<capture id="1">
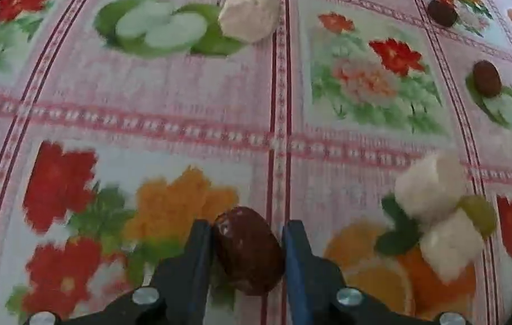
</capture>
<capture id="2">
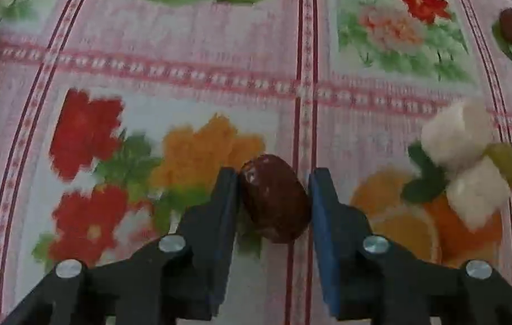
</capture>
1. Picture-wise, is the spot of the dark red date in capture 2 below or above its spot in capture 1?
above
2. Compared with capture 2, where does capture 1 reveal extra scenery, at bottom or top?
top
